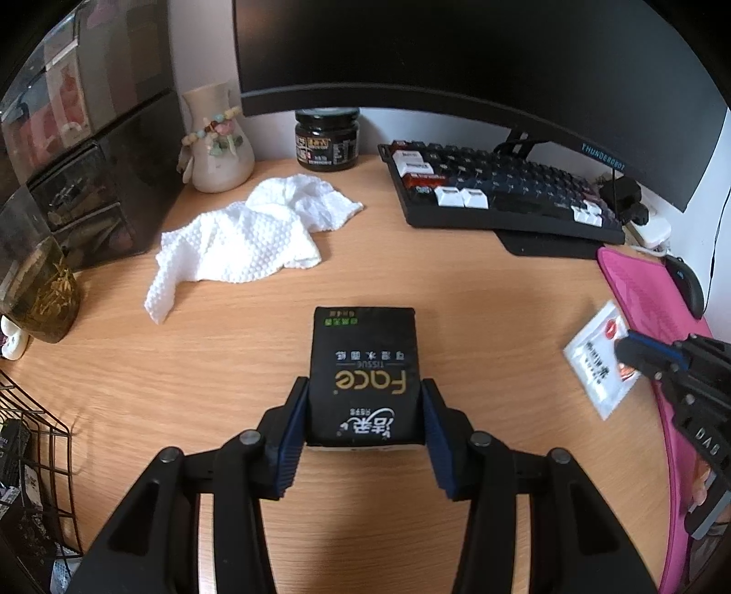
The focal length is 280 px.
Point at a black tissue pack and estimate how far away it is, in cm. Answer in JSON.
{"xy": [364, 360], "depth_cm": 11.2}
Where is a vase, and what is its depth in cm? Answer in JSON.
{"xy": [214, 141], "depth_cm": 19.3}
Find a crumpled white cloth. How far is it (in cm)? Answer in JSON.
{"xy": [246, 238], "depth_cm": 16.1}
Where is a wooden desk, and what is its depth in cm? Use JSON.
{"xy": [228, 389], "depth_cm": 13.1}
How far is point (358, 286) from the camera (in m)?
0.174
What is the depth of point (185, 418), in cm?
11.8
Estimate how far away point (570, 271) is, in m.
0.200
